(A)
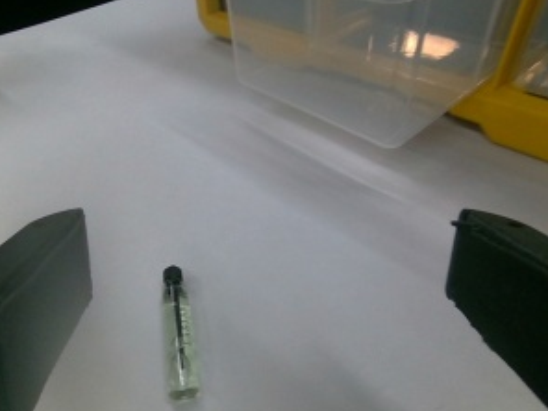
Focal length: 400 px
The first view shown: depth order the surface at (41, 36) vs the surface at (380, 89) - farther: The surface at (41, 36).
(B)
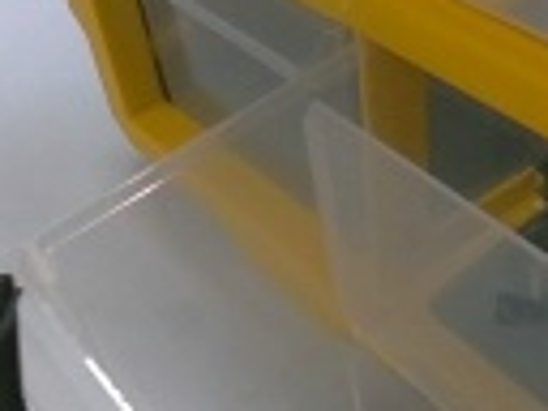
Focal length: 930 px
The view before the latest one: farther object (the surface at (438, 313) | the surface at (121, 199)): The surface at (121, 199).
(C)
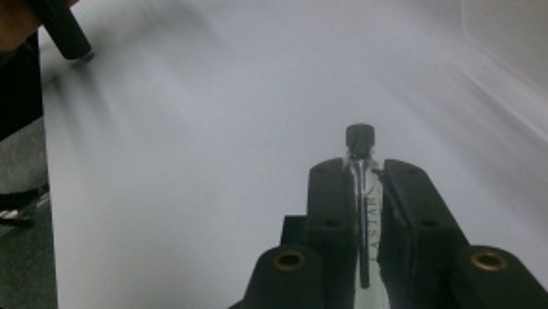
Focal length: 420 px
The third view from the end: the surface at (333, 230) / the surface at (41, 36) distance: 16.0 inches.
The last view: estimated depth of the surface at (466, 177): 7.4 inches.
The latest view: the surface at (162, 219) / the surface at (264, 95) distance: 3.9 inches.
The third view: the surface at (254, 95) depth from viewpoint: 10.9 inches.
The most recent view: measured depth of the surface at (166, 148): 10.9 inches.
